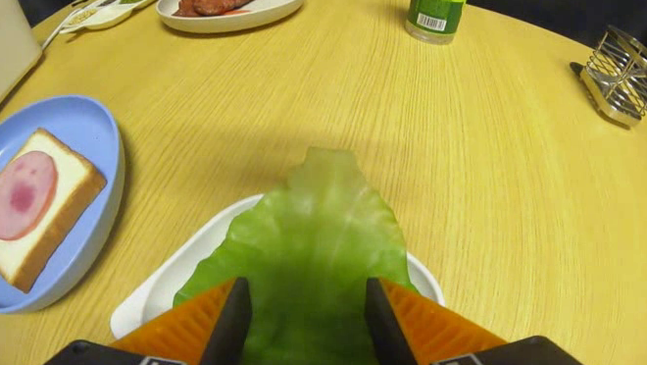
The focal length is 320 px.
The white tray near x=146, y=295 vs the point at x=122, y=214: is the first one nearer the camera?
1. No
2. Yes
2
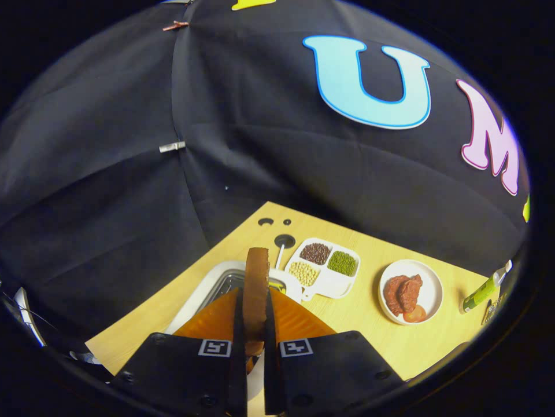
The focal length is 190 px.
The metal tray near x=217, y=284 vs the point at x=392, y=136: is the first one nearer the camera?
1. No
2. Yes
2
